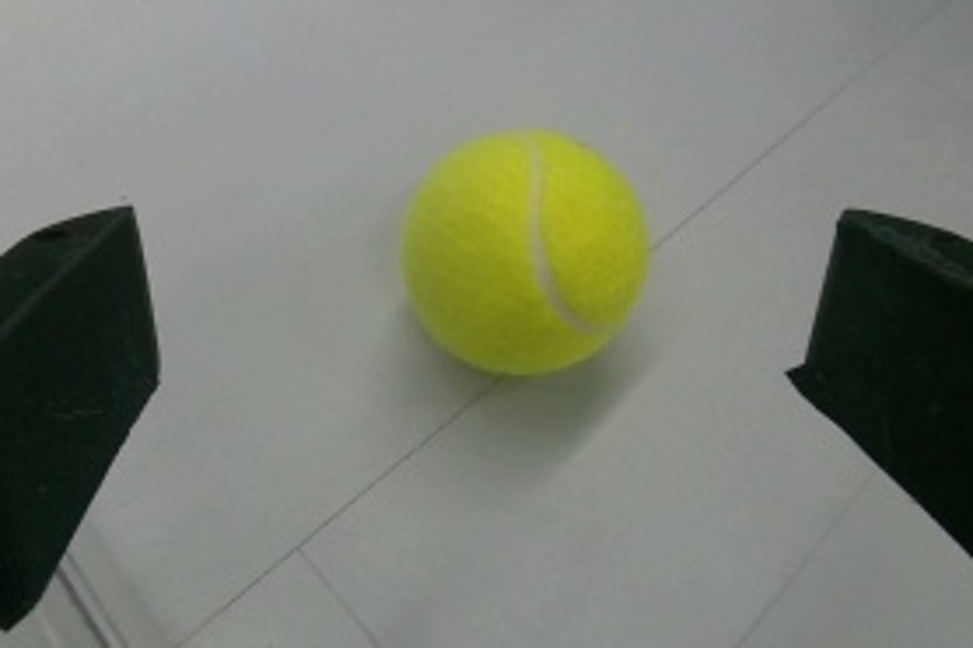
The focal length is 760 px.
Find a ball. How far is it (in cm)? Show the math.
Location: (526, 250)
Edges: (404, 253), (649, 253)
Size in the image = 649 - 404 = 245 px
Real size ≈ 6.3 cm
Depth = focal length × real size / size in the image = 760 × 6.3 / 245 = 19.5 cm
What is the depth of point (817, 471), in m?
0.210
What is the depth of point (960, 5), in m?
0.342
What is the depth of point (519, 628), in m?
0.182
